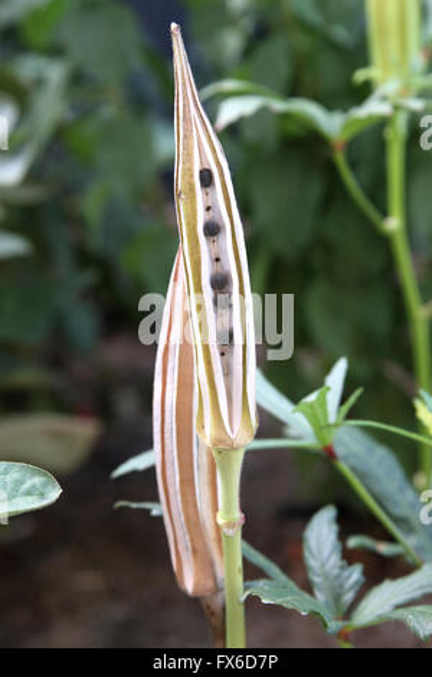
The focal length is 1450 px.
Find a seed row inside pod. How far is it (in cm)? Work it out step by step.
Location: (218, 270)
Endpoints: (206, 167), (229, 375)
Size in pixels = √((229 − 206)² + (375 − 167)²) = 209 px
True size ≈ 7.1 cm
Distance from the camera = focal length × true size / size in pixels = 1450 × 7.1 / 209 = 49.3 cm
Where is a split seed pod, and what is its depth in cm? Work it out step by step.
Location: (212, 272)
Endpoints: (174, 25), (235, 448)
Size in pixels = √((235 − 174)² + (448 − 25)²) = 427 px
True size ≈ 14.6 cm
Distance from the camera = focal length × true size / size in pixels = 1450 × 14.6 / 427 = 49.6 cm
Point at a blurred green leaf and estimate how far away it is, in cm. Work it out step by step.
Location: (330, 563)
Endpoints: (317, 513), (343, 615)
Size in pixels = √((343 − 317)² + (615 − 513)²) = 105 px
True size ≈ 4.4 cm
Distance from the camera = focal length × true size / size in pixels = 1450 × 4.4 / 105 = 60.8 cm
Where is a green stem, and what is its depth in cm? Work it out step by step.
Location: (232, 543)
Endpoints: (228, 450), (236, 647)
Size in pixels = √((236 − 228)² + (647 − 450)²) = 197 px
True size ≈ 7.3 cm
Distance from the camera = focal length × true size / size in pixels = 1450 × 7.3 / 197 = 53.7 cm
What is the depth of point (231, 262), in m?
0.495
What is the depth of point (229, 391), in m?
0.508
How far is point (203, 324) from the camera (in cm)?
50.1
